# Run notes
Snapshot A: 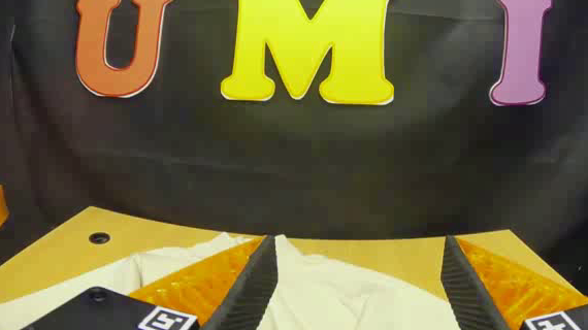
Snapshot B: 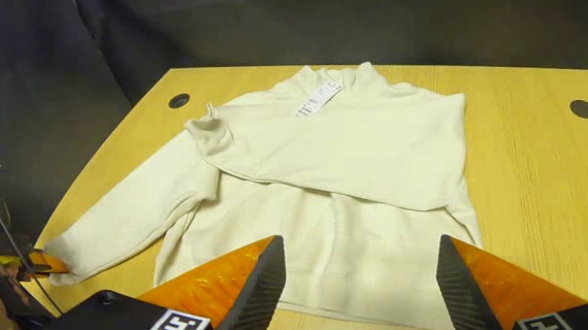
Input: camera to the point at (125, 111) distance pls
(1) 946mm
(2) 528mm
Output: 1
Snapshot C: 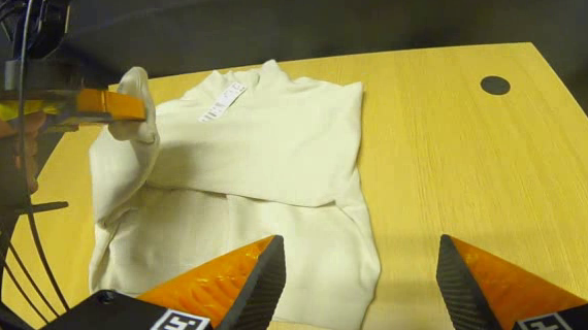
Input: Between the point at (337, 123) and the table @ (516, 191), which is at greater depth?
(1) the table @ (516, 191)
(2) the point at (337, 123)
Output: 2
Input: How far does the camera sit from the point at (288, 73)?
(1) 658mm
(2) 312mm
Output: 1
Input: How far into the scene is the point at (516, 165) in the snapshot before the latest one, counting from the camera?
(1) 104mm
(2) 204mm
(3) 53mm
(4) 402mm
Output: 4
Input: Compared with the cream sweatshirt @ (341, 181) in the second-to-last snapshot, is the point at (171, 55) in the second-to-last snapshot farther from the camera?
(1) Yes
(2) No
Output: 1
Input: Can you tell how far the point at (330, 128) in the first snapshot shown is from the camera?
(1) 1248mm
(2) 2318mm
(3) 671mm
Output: 3
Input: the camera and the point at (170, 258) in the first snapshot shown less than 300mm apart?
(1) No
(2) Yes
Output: 1
